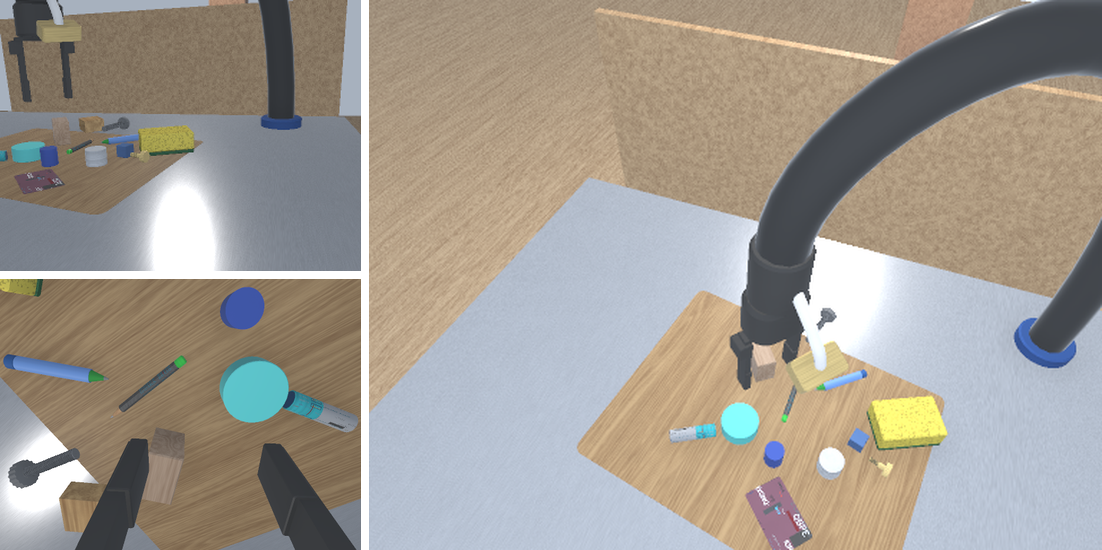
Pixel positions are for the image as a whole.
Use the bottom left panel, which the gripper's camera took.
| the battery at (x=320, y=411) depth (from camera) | 0.192 m |
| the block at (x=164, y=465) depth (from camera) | 0.184 m |
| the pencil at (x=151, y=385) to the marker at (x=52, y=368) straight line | 0.087 m |
